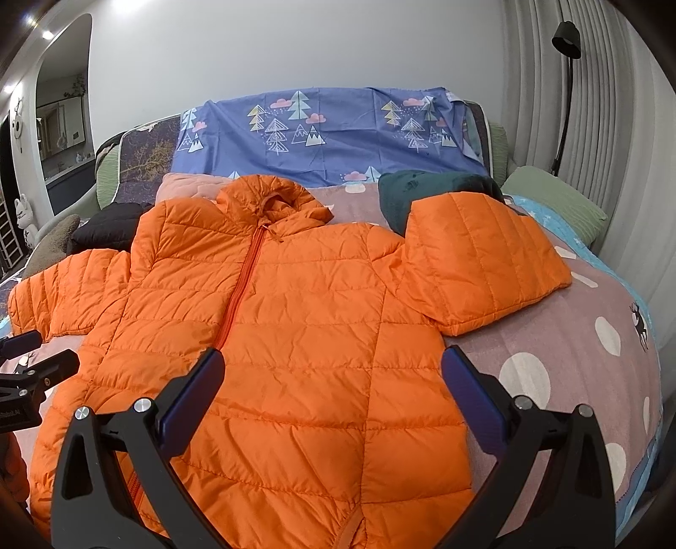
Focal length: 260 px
dist the surface at 254,375 to the surface at 307,338 in inches? 2.4 inches
How much distance separates the camera from the surface at 254,375 in inches? 7.9 inches
From where this photo was taken, how far away is the surface at 307,338 in inches? 9.4 inches
Which is nearest the camera out of the surface at 341,418 and the surface at 472,413? The surface at 472,413
Which has the larger distance to the camera, the surface at 442,111 or the surface at 184,221? The surface at 442,111
Give me the range from the camera to the surface at 184,171. In inches, please. 37.7 inches
